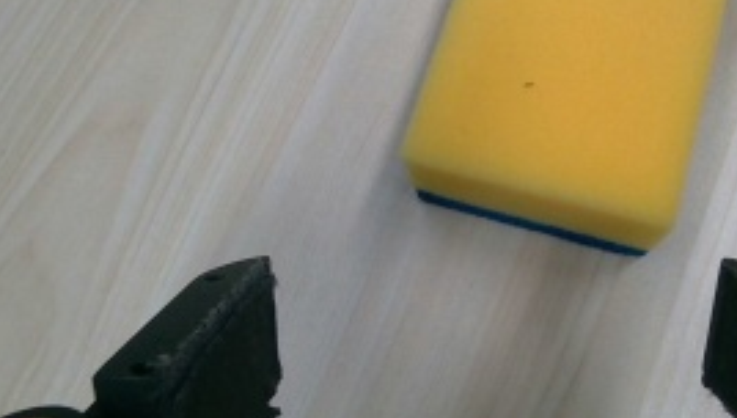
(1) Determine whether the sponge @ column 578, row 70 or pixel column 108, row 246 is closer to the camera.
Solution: The sponge @ column 578, row 70.
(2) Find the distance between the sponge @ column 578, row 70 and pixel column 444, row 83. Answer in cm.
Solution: 3 cm.
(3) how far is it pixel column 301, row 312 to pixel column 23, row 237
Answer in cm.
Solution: 10 cm.
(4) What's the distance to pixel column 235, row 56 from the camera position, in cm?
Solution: 21 cm.
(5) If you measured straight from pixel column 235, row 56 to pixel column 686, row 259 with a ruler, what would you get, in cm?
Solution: 16 cm.
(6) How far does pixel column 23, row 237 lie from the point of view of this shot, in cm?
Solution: 21 cm.
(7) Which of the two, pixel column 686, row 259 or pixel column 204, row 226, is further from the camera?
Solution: Pixel column 204, row 226.
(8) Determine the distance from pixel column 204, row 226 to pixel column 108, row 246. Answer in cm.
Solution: 3 cm.
